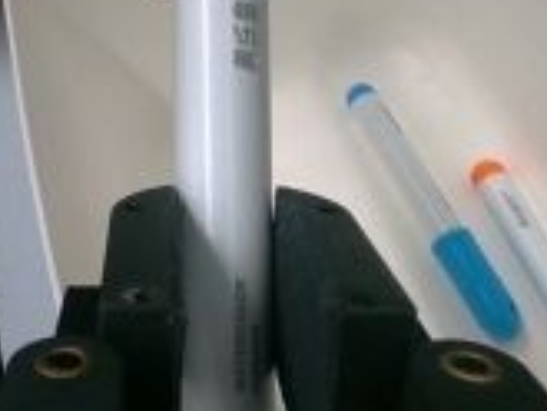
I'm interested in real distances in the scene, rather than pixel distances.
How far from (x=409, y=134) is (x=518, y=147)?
4.6 centimetres

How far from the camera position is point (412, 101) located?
352 mm

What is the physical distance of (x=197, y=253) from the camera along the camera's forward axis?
0.100m

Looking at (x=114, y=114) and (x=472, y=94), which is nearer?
(x=114, y=114)

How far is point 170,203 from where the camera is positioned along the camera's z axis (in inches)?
3.92

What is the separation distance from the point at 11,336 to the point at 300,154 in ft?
0.545

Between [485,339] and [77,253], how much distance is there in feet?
0.565

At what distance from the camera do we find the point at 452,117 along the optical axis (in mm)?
345

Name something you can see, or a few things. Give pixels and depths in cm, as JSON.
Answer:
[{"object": "dark-blue marker", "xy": [220, 177], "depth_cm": 10.0}]

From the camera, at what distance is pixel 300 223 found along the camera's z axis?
0.096 m

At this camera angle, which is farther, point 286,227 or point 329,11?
point 329,11

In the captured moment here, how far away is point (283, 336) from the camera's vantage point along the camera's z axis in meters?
0.097

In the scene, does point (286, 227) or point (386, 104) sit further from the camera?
point (386, 104)

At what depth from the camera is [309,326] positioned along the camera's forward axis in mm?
85

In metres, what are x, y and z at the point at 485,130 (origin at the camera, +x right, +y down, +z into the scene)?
(0.092, -0.033, 0.340)

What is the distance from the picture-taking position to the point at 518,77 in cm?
31.7

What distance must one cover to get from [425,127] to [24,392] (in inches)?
11.79

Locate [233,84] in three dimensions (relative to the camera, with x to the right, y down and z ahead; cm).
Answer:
(-0.6, -1.7, 10.3)
